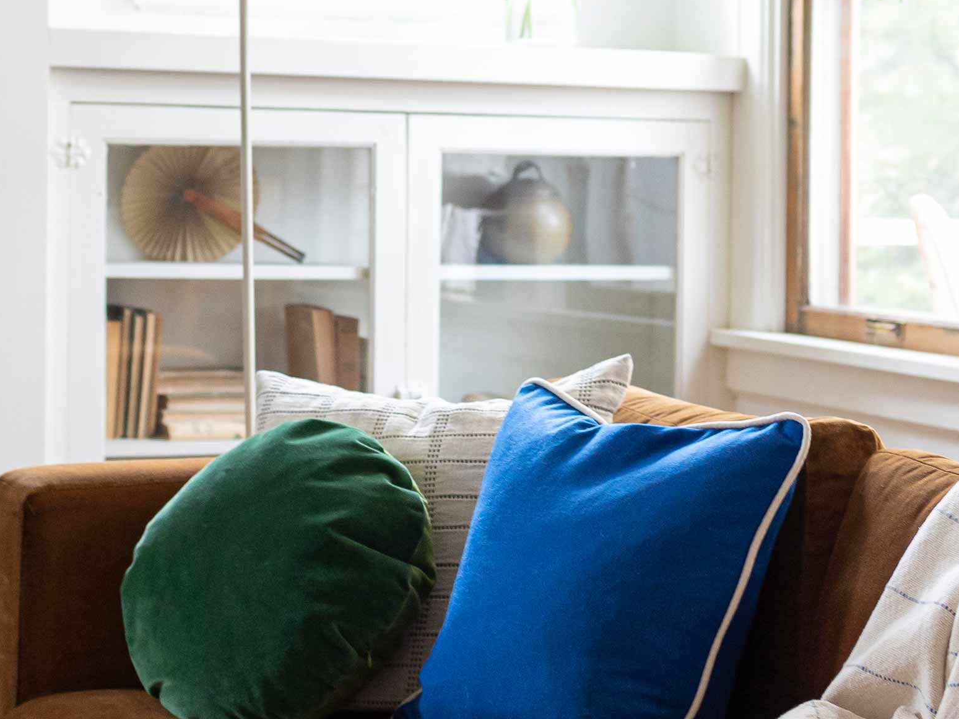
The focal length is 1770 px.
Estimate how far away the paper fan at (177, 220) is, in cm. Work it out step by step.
Opposite edges: (119, 204), (240, 204)
True size: about 23.2 cm
Size in pixels = 240 - 119 = 121 px
Distance from the camera = focal length * true size / size in pixels = 1770 * 23.2 / 121 = 339.4 cm
